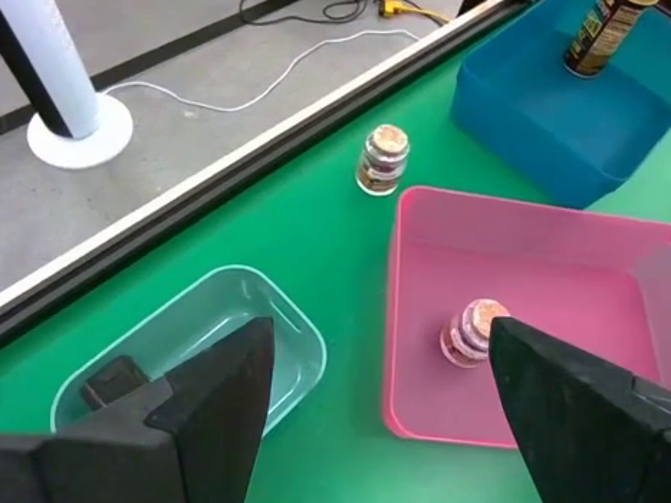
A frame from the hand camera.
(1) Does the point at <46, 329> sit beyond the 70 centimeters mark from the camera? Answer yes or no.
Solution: no
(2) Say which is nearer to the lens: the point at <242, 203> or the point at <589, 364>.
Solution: the point at <589, 364>
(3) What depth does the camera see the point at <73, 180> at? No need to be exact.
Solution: 138 centimeters
